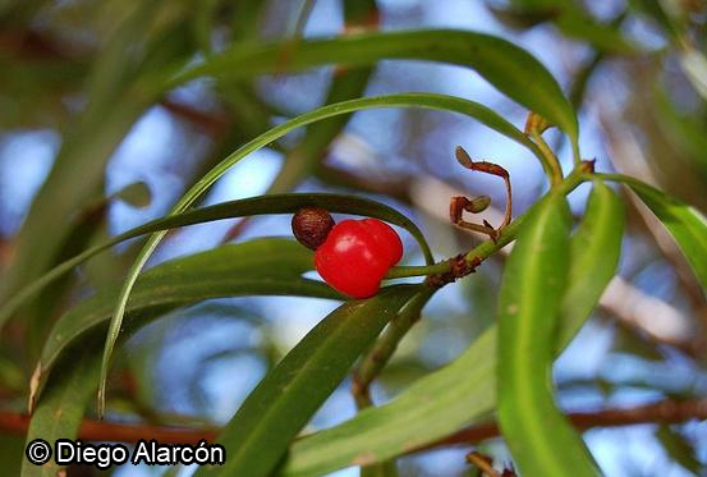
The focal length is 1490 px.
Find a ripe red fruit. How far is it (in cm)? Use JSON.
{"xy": [358, 256], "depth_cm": 16.7}
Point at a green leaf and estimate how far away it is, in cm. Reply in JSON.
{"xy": [267, 140], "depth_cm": 16.2}
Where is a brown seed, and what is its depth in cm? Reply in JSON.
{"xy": [311, 226], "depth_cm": 16.8}
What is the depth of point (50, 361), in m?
0.182
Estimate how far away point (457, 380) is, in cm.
16.4
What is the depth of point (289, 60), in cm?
21.3
